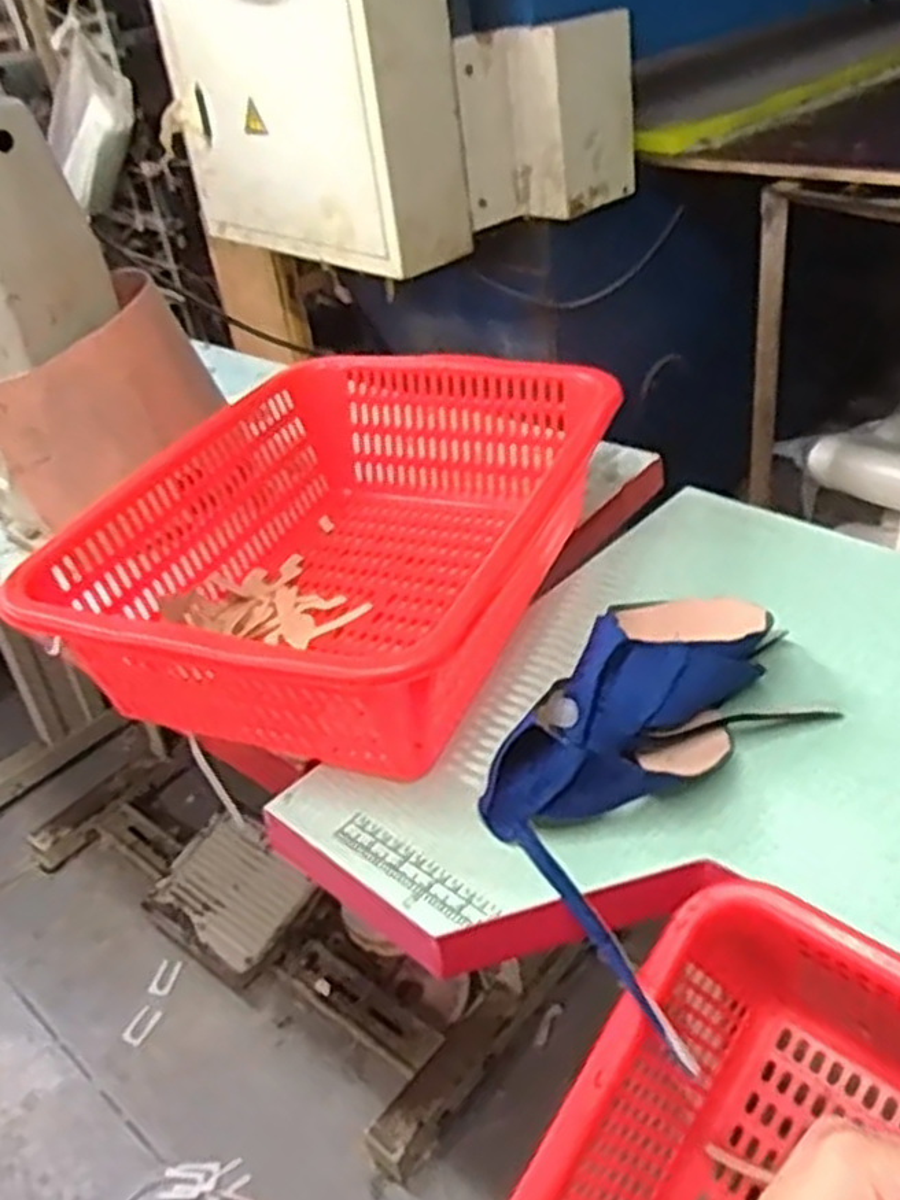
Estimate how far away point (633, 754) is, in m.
0.582
